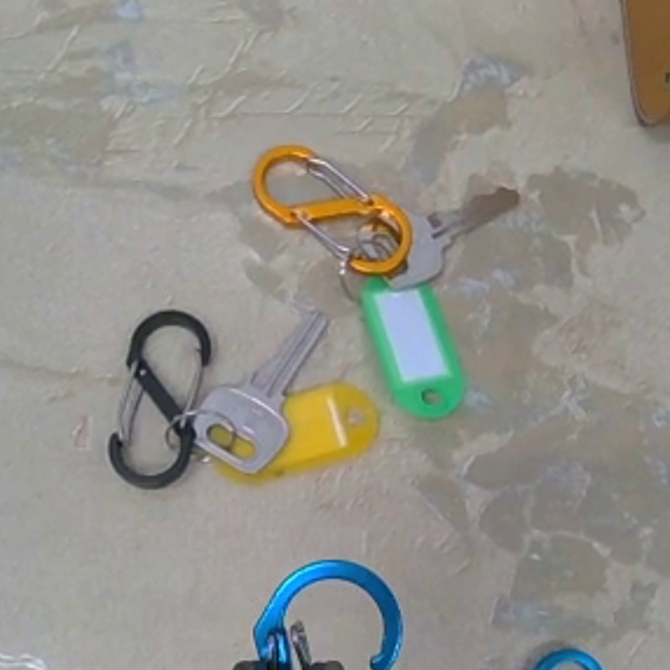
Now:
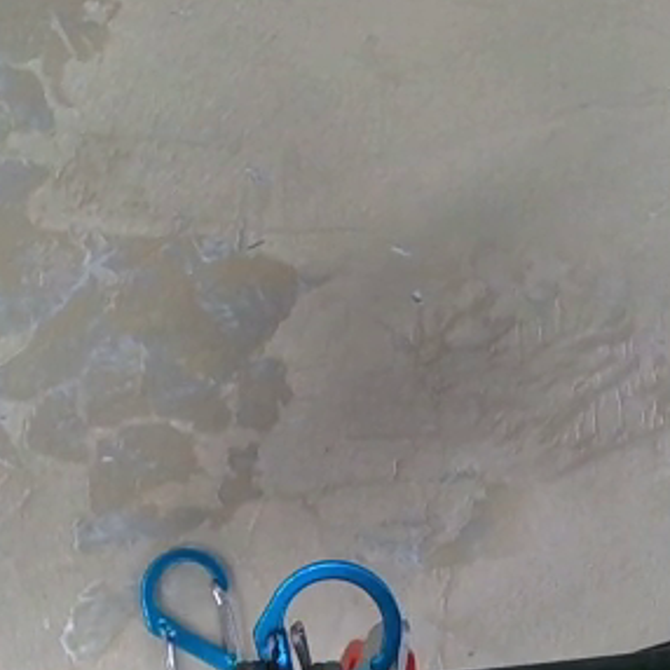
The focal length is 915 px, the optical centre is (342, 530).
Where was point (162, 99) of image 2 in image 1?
[657, 290]
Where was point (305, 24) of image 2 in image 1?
out of view
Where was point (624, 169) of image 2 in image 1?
out of view
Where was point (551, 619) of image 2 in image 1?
out of view
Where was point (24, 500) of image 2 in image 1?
[462, 568]
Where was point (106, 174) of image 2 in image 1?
[599, 334]
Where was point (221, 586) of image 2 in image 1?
out of view
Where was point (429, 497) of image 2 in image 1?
out of view
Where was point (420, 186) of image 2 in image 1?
out of view
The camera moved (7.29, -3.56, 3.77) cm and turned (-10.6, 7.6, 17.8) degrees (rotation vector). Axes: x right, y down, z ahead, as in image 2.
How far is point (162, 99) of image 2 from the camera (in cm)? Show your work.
Same point in image 1: (657, 290)
Lens distortion: small
With the camera's turn undone = (657, 290) rotated by (10.6, -7.6, -17.8) degrees = (429, 38)
Parallax in x = 429 - 162 = 267 px
Pixels from centre = 429 - 342 = 87 px
Depth = (focal length * move right - pixels from centre * move ahead) / parallax = (915 * 7.29 - 87 * 3.77) / 267 = (6670.35 - 327.99) / 267 = 6342.36 / 267 = 23.8 cm
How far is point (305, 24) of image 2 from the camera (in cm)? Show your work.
Same point in image 1: out of view, so can't triangulate
Depth: about 24.5 cm
